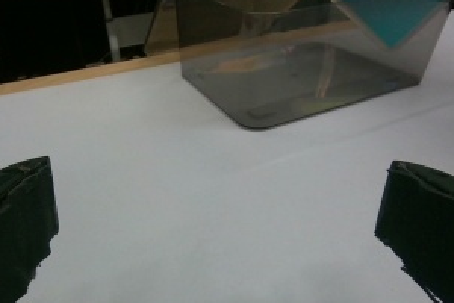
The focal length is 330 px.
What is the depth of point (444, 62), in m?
0.391
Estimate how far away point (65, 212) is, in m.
0.223
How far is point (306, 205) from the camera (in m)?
0.216
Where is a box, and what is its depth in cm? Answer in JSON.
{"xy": [291, 53], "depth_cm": 25.9}
